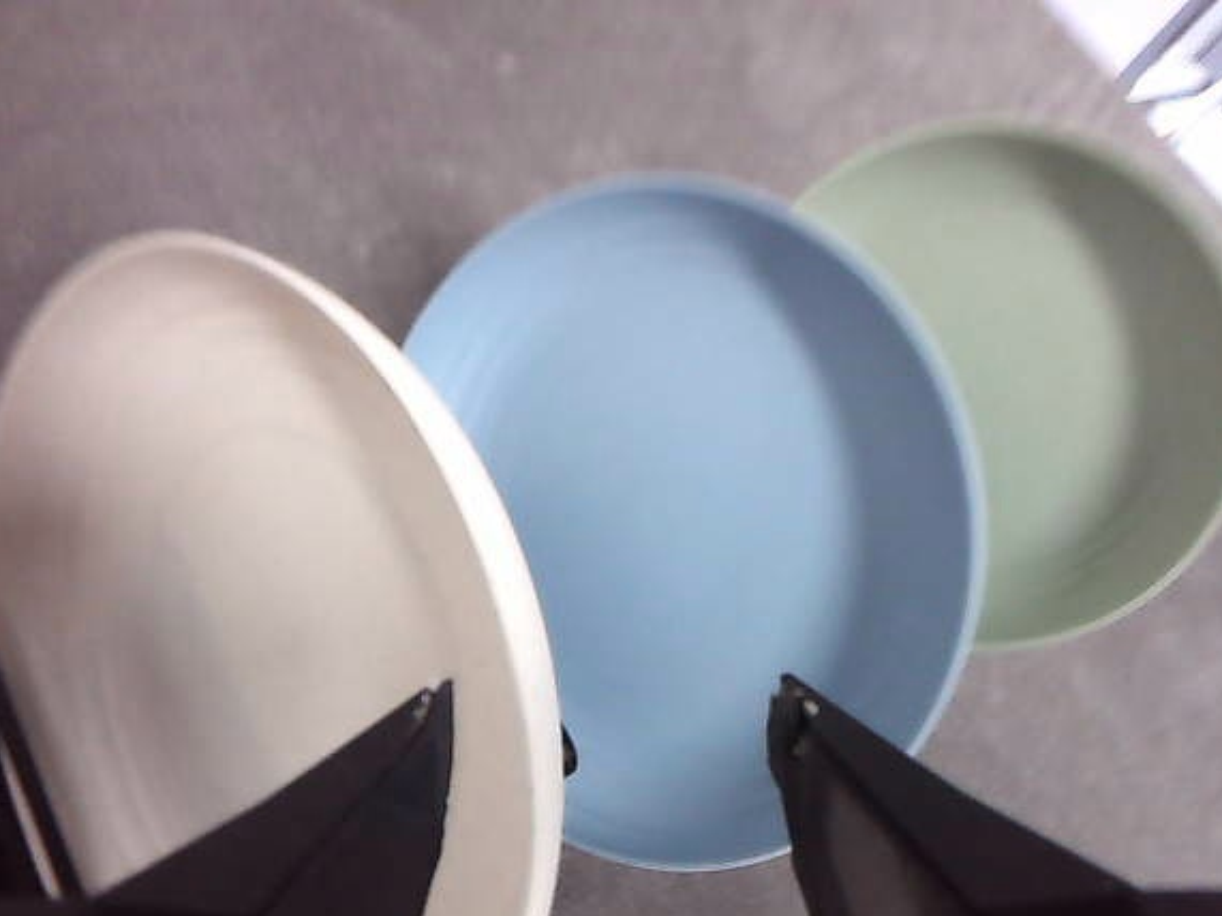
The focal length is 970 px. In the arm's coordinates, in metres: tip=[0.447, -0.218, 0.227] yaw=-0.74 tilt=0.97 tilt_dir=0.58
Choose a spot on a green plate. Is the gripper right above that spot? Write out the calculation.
Green plate: at (1086, 315)
Spot straight below the gripper: (543, 786)
Offset right in the image ≈ 0.205 m
Offset up in the image ≈ 0.202 m
Image right, in the arm's axes = (cos(yaw), sin(yaw)) = (cos(-0.74), sin(-0.74)) = (0.738, -0.674)
Image up, in the arm's axes = (-sin(yaw), cos(yaw)) = (0.674, 0.738)
Move = offset right * image right + offset up * image up = 0.205 * (0.738, -0.674) + 0.202 * (0.674, 0.738) = (0.287, 0.011) m
Target = tip + move = (0.447, -0.218) + (0.287, 0.011) = (0.734, -0.207) m
Length of the move = sqrt(0.287^2 + 0.011^2) = 0.287 m
Lined up (within 0.02 m)? 0.287 >= 0.02, so no
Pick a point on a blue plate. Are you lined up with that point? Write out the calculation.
Blue plate: at (715, 426)
Spot straight below the gripper: (543, 786)
Offset right in the image ≈ 0.062 m
Offset up in the image ≈ 0.127 m
Image right, in the arm's axes = (cos(yaw), sin(yaw)) = (cos(-0.74), sin(-0.74)) = (0.738, -0.674)
Image up, in the arm's axes = (-sin(yaw), cos(yaw)) = (0.674, 0.738)
Move = offset right * image right + offset up * image up = 0.062 * (0.738, -0.674) + 0.127 * (0.674, 0.738) = (0.131, 0.052) m
Target = tip + move = (0.447, -0.218) + (0.131, 0.052) = (0.578, -0.166) m
Length of the move = sqrt(0.131^2 + 0.052^2) = 0.141 m
Lined up (within 0.02 m)? 0.141 >= 0.02, so no
